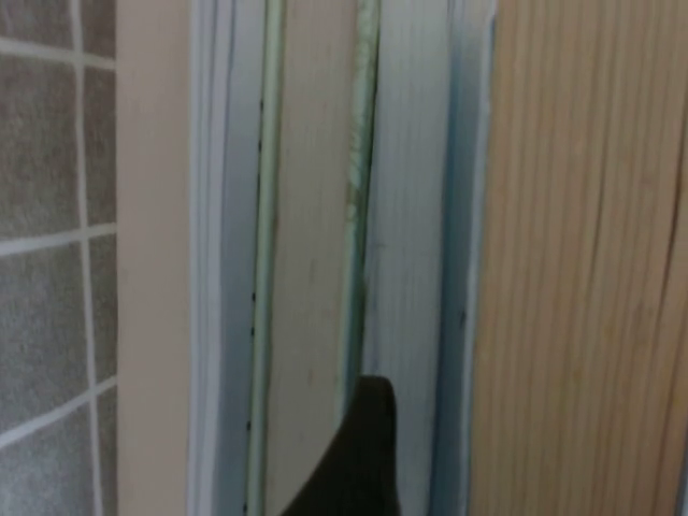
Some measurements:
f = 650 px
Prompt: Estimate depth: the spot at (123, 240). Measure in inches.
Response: about 6.5 inches

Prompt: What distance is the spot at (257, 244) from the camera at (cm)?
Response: about 14.2 centimeters

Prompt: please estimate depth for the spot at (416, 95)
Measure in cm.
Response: about 13.7 centimeters

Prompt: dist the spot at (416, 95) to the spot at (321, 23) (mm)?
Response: about 25 millimeters

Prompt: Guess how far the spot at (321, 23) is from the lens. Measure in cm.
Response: about 13.7 centimeters

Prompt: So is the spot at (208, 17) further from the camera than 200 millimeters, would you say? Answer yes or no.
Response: no

